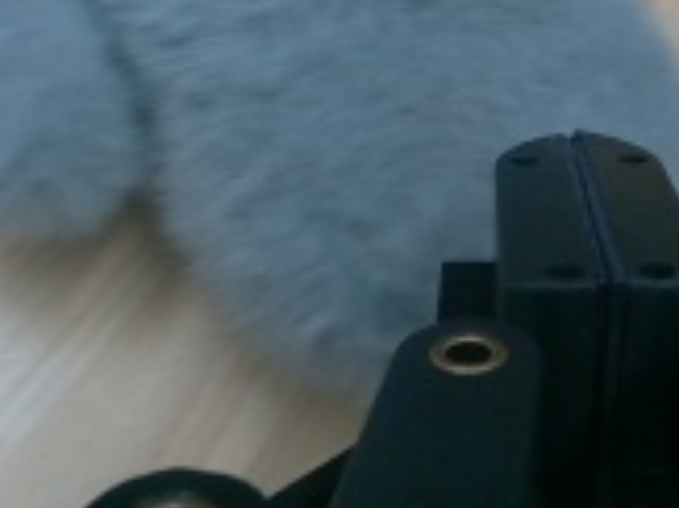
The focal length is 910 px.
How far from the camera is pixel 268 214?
0.390 ft

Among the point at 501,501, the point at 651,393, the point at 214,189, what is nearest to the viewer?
the point at 501,501

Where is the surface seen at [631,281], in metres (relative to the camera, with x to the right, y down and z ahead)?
(0.026, 0.002, 0.078)

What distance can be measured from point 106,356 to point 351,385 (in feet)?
0.121

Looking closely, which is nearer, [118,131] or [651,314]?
[651,314]

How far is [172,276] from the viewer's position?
140mm

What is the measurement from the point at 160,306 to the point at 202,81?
0.034 meters

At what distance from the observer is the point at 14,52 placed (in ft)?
0.409

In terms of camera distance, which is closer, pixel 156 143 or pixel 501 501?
pixel 501 501

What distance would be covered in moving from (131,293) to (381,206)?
43 mm

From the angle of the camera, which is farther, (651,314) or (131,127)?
(131,127)

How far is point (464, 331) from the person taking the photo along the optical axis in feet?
0.254

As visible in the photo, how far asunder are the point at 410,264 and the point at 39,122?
5.0 centimetres

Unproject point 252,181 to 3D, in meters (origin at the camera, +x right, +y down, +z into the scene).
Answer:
(-0.011, -0.009, 0.119)

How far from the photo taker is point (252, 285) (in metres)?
0.123

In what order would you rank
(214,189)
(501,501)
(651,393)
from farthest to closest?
1. (214,189)
2. (651,393)
3. (501,501)

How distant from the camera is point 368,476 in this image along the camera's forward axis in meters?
0.062

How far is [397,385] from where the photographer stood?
0.071 meters

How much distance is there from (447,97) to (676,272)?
0.188ft

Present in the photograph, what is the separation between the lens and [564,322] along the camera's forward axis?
0.079 meters

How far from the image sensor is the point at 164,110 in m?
0.129

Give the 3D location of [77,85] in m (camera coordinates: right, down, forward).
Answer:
(-0.035, -0.023, 0.133)

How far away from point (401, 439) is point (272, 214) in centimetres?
5.8
